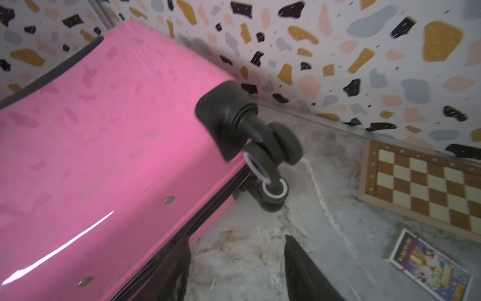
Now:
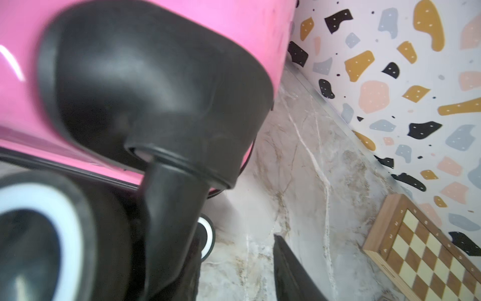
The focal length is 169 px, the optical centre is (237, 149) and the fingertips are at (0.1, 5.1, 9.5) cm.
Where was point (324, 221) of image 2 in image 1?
[315, 190]
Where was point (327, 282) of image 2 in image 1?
[337, 237]
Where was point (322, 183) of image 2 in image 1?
[302, 164]
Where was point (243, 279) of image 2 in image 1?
[265, 261]
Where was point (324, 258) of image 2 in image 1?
[327, 219]
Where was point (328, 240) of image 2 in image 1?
[324, 204]
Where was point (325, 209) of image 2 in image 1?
[313, 181]
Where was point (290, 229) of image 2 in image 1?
[289, 209]
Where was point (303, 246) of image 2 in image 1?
[305, 217]
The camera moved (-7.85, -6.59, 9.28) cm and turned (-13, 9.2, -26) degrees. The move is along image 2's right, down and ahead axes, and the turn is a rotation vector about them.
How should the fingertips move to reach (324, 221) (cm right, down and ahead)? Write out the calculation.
Match in image 1: (315, 190)
Lens distortion: small
With the camera's turn undone = (315, 190) rotated by (13, -9.2, 26) degrees = (267, 172)
Parallax in x = 267 - 324 = -57 px
Pixels from centre = 267 - 237 = 30 px
Depth = (focal length × move right - pixels from centre × move ahead) / parallax = (169 × (-7.85) - 30 × 9.28) / (-57) = (-1326.65 - 278.4) / (-57) = -1605.05 / (-57) = 28.2 cm
Right of the camera ≈ 14.6 cm
Down from the camera ≈ 11.2 cm
From the fingertips = (right, down, depth) - fingertips = (14.6, 11.2, 28.2) - (0.1, 5.1, 9.5) = (14.5, 6.1, 18.7) cm
Would the fingertips close on that exact spot? no
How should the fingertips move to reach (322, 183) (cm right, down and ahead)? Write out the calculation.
Match in image 1: (302, 164)
Lens distortion: small
With the camera's turn undone = (302, 164) rotated by (13, -9.2, 26) degrees = (269, 147)
Parallax in x = 269 - 322 = -53 px
Pixels from centre = 269 - 237 = 32 px
Depth = (focal length × move right - pixels from centre × move ahead) / parallax = (169 × (-7.85) - 32 × 9.28) / (-53) = (-1326.65 - 296.96) / (-53) = -1623.61 / (-53) = 30.6 cm
Right of the camera ≈ 15.5 cm
Down from the camera ≈ 5.8 cm
From the fingertips = (right, down, depth) - fingertips = (15.5, 5.8, 30.6) - (0.1, 5.1, 9.5) = (15.4, 0.7, 21.1) cm
Would the fingertips close on that exact spot? no
